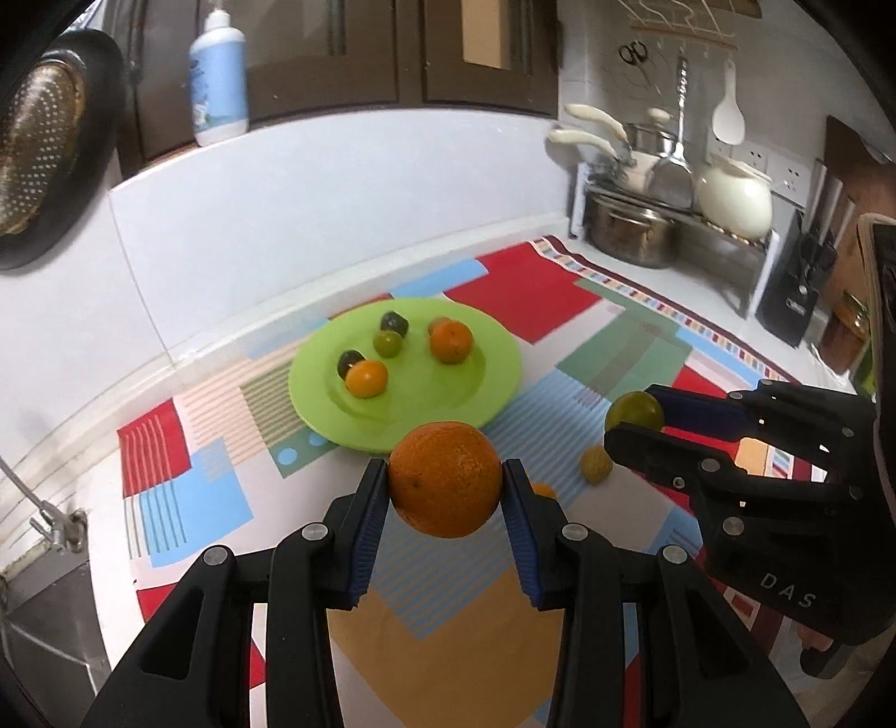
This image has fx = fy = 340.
Hey, how wide's the small orange fruit seen at column 368, row 377?
1. 21.5 cm 2. 3.7 cm 3. 11.9 cm 4. 6.6 cm
2
Please report the distance between the lens and the lime-green plate.
1. 56.4 cm 2. 30.9 cm
2
Which is closer to where the photo was taken from, the green fruit seen at column 639, row 407 or the small orange fruit seen at column 368, row 377?
1. the small orange fruit 2. the green fruit
2
